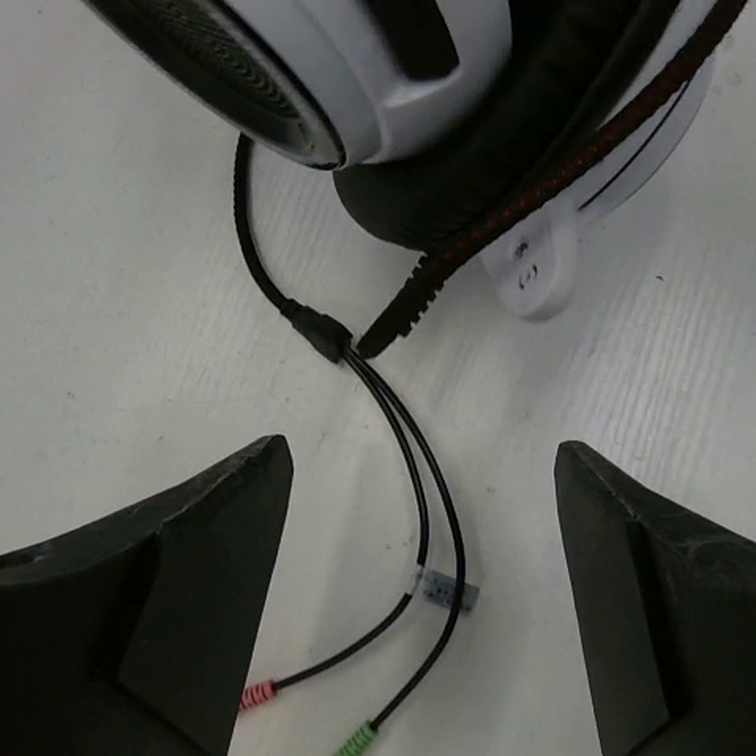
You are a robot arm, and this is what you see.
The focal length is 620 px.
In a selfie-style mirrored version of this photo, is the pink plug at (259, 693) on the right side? Yes.
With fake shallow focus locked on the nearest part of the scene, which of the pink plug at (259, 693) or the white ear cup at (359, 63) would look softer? The pink plug.
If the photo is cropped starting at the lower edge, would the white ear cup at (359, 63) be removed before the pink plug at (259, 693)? No.
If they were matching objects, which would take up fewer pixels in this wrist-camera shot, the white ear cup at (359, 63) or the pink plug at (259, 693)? The pink plug.
